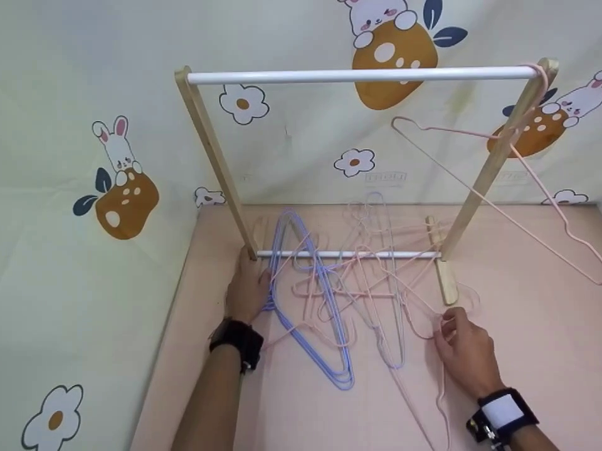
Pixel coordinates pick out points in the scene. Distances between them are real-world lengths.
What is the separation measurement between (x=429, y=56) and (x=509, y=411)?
511 millimetres

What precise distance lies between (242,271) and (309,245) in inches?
6.20

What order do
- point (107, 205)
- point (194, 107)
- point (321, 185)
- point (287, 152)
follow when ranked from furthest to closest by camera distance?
point (321, 185) > point (287, 152) > point (107, 205) > point (194, 107)

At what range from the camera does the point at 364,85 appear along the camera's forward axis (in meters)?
0.518

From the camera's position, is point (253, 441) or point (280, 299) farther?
point (280, 299)

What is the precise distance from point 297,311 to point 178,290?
0.270 meters

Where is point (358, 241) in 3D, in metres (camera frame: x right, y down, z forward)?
(0.136, 0.039, 0.770)

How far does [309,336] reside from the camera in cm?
65.3

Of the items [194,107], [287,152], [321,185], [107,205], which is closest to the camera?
[194,107]

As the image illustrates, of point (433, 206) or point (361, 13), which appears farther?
point (433, 206)

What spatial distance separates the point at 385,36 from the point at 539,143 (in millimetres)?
383

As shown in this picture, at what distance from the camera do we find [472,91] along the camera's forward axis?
0.530 m

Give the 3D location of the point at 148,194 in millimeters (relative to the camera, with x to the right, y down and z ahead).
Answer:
(-272, -54, 600)

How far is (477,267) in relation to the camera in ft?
2.290

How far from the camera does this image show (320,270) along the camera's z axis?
0.703 meters

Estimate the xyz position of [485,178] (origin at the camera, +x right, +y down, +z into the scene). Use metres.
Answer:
(0.292, -0.074, 0.504)

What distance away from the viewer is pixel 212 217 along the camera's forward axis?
2.819 feet

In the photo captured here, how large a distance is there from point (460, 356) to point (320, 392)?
25.4 centimetres

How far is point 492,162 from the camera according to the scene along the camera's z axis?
0.475 meters

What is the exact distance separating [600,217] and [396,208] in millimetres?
492

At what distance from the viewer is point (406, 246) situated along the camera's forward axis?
2.471 ft

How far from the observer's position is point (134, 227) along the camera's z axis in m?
0.584

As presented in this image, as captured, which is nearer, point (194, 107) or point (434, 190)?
point (194, 107)
